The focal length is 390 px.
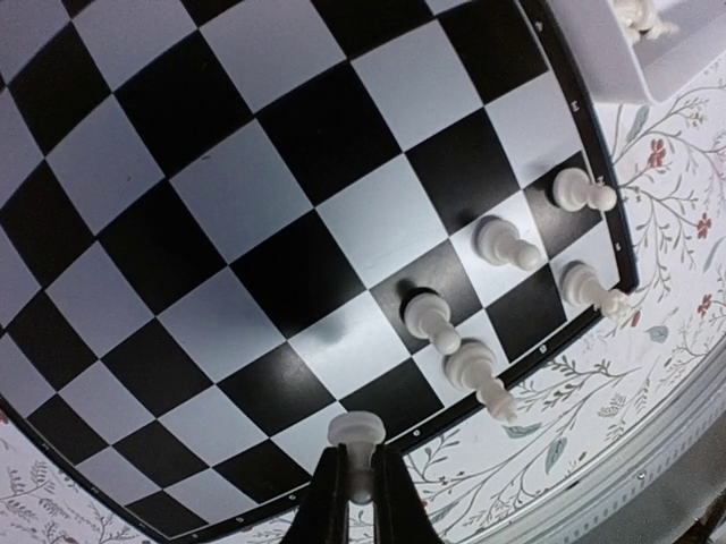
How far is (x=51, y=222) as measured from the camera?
3.84 inches

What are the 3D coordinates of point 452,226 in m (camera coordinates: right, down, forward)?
(0.030, -0.013, 0.123)

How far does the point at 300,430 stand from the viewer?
13.7cm

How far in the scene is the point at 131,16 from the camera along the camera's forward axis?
8.4cm

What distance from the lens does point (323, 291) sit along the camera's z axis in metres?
0.122

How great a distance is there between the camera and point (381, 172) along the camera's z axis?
113 mm

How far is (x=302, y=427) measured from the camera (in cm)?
13.7

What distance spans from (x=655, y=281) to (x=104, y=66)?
265mm

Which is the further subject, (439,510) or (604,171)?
(439,510)

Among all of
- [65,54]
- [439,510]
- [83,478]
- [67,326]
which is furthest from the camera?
[439,510]

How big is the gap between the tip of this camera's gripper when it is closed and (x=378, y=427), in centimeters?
1.1

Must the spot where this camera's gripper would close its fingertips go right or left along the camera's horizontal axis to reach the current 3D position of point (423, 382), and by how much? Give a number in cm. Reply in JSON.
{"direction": "right", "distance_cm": 2.4}

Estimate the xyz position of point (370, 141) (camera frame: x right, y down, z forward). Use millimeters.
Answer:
(3, -37, 110)

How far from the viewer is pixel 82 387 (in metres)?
0.117

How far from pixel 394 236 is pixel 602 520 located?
0.358m

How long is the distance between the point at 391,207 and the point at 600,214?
0.289ft

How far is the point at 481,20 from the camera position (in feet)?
0.338

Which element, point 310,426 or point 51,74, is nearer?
point 51,74

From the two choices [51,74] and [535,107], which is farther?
[535,107]

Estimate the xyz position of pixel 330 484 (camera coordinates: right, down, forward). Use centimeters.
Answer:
(-0.6, 4.7, 7.4)

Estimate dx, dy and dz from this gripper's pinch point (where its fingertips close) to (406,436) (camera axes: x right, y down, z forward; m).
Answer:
(0.019, 0.018, 0.055)

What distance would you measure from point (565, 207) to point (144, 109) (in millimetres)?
142

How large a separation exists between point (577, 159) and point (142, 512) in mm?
246

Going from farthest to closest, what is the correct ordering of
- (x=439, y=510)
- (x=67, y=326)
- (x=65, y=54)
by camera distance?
1. (x=439, y=510)
2. (x=67, y=326)
3. (x=65, y=54)

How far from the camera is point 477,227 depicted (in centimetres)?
12.5

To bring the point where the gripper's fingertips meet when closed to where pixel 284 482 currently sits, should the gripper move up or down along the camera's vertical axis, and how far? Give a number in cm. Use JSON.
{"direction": "down", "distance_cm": 4.0}
